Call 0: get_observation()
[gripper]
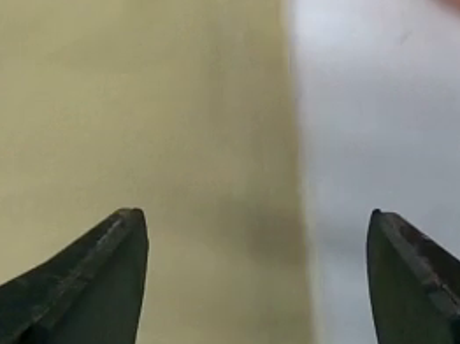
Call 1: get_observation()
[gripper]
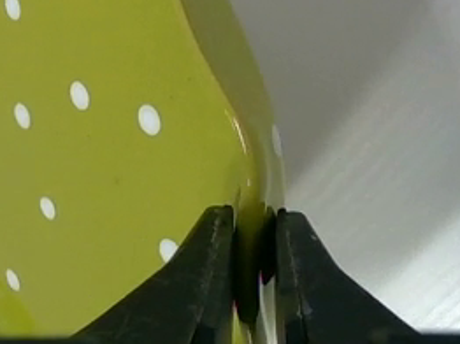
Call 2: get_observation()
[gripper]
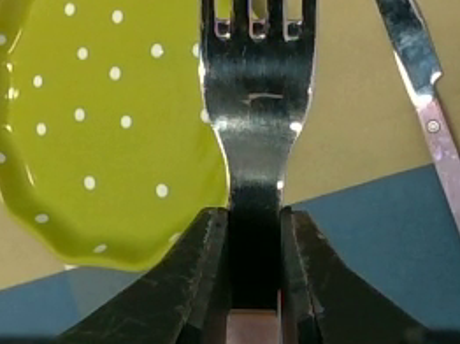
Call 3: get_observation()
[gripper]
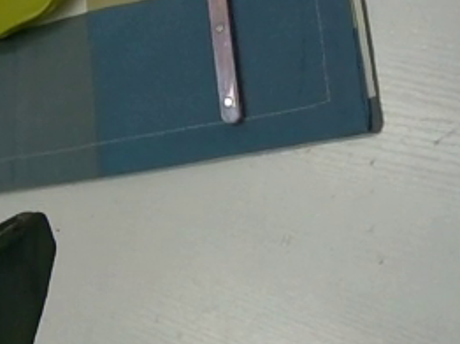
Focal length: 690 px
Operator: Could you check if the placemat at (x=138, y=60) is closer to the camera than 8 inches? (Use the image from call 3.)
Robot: no
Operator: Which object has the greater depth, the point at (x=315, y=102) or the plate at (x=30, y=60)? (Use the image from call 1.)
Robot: I'd go with the point at (x=315, y=102).
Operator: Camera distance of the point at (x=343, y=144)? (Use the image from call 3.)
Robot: Estimated at 14.7 inches.
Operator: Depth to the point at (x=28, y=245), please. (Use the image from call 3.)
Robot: Roughly 5.4 inches.
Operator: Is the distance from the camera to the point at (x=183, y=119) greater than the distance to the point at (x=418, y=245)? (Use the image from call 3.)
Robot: yes
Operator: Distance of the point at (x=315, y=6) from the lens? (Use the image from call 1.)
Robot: About 9.7 inches from the camera.
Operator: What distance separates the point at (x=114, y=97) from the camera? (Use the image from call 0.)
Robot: About 8.7 inches from the camera.
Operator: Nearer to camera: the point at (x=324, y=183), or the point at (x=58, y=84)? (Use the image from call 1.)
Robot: It's the point at (x=58, y=84).
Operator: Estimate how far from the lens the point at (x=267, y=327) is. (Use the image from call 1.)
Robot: It's 5.5 inches away.
